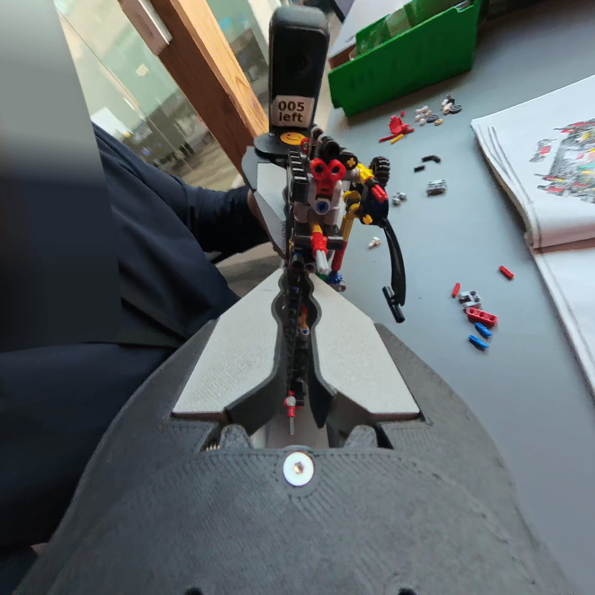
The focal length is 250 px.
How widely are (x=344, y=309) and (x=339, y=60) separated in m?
0.92

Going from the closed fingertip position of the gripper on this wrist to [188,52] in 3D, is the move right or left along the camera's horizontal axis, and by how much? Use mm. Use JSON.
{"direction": "left", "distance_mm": 354}

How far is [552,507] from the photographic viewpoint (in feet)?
0.50

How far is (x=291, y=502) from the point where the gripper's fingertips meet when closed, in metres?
0.12

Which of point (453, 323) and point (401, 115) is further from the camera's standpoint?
point (401, 115)

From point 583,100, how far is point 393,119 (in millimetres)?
260

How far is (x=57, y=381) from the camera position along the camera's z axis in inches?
8.29

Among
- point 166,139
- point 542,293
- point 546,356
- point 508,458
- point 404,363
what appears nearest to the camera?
point 404,363

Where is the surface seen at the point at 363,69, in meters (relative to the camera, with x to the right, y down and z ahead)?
(0.139, -0.479, 0.525)

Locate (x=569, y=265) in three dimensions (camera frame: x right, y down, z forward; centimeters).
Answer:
(23.7, -2.8, 21.7)

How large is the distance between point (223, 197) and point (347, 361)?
1.398 ft

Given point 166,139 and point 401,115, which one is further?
point 166,139

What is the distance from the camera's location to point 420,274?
0.945 ft

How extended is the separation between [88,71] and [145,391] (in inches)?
169.05

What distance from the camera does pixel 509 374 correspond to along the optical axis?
0.653 ft

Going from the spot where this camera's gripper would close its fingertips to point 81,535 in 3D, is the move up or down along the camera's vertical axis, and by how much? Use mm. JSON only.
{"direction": "down", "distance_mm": 56}

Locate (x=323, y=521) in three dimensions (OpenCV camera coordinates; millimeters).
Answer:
(4, 39, 43)

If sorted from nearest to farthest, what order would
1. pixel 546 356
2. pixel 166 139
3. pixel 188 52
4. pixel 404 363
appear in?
pixel 404 363
pixel 546 356
pixel 188 52
pixel 166 139

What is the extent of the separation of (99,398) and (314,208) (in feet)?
0.86

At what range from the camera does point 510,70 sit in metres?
0.42

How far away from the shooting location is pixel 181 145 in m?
4.00

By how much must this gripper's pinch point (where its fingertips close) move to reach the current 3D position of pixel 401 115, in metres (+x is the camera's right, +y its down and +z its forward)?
(0.209, -0.350, 0.346)

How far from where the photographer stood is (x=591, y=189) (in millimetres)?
228

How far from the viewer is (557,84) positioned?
34.9cm

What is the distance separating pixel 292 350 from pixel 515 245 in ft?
0.85

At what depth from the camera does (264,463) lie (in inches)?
1.99

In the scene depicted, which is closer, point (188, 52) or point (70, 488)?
point (70, 488)
